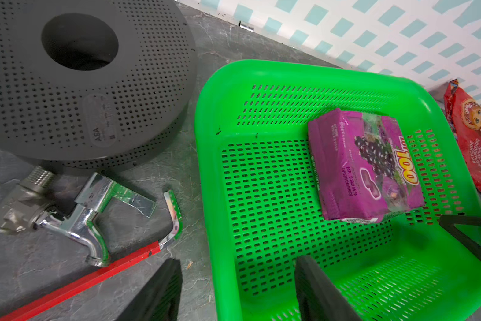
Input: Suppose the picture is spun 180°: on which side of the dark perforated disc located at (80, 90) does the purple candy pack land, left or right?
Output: Left
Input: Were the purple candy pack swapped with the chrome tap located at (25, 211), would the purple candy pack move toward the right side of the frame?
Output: No
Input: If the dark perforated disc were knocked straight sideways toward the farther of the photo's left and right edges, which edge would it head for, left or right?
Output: Right
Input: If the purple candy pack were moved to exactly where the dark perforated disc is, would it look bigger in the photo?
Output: Yes
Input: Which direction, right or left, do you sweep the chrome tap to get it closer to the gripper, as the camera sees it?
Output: Right
